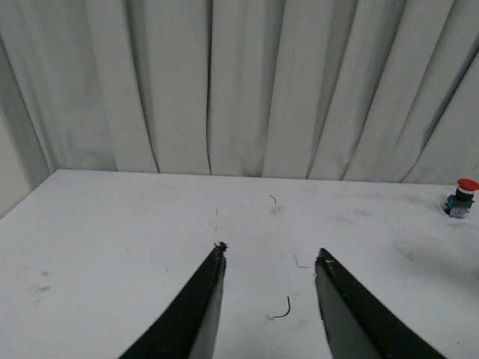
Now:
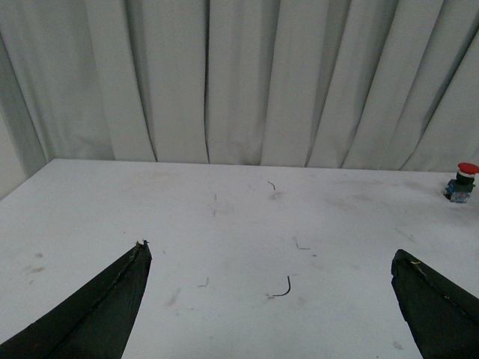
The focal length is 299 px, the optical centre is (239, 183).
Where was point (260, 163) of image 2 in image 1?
[261, 175]
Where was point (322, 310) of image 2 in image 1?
[321, 333]
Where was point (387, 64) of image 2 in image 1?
[389, 82]
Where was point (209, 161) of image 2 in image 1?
[210, 173]
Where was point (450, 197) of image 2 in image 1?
[449, 212]
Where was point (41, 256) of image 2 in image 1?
[47, 274]
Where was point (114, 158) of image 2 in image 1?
[117, 169]
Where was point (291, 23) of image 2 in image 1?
[294, 42]
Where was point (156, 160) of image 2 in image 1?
[158, 171]
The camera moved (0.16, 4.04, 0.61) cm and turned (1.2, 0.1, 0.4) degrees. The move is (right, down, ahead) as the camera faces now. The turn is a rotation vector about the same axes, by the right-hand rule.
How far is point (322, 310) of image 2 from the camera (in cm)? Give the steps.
Match in image 1: (321, 333)
Lens distortion: small
With the camera's turn undone = (321, 333) rotated by (-1.2, -0.1, -0.4) degrees = (322, 340)
Parallax in y = 340 − 310 = 30 px
Pixels from centre = 340 − 183 = 157 px
Depth = (focal length × move down − pixels from centre × move ahead) ÷ parallax = (299 × 4.04 − 157 × 0.61) ÷ 30 = (1207.96 − 95.77) ÷ 30 = 1112.19 ÷ 30 = 37.1 cm
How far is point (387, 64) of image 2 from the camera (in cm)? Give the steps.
Match in image 1: (389, 82)
Lens distortion: small
With the camera's turn undone = (389, 82) rotated by (-1.2, -0.1, -0.4) degrees = (387, 88)
Parallax in y = 88 − 64 = 24 px
Pixels from centre = 88 − 183 = -95 px
Depth = (focal length × move down − pixels from centre × move ahead) ÷ parallax = (299 × 4.04 − (-95) × 0.61) ÷ 24 = (1207.96 − (-57.95)) ÷ 24 = 1265.91 ÷ 24 = 52.7 cm
